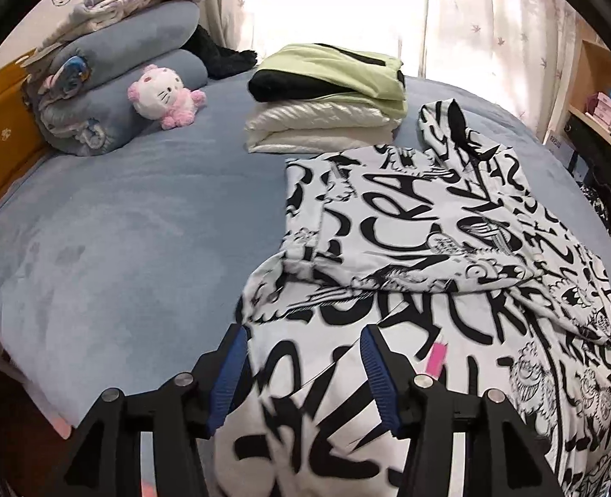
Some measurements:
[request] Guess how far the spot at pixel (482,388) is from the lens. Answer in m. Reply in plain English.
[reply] 0.156 meters or so.
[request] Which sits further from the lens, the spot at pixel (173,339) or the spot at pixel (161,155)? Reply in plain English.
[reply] The spot at pixel (161,155) is the farther one.
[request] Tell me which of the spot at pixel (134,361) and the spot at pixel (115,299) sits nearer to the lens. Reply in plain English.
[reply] The nearer one is the spot at pixel (134,361).
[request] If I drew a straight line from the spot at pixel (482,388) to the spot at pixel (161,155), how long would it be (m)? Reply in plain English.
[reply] It's about 0.634 meters.
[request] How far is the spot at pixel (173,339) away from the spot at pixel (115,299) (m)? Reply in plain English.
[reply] They're about 0.098 meters apart.
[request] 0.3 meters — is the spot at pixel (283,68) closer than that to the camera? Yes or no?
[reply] no
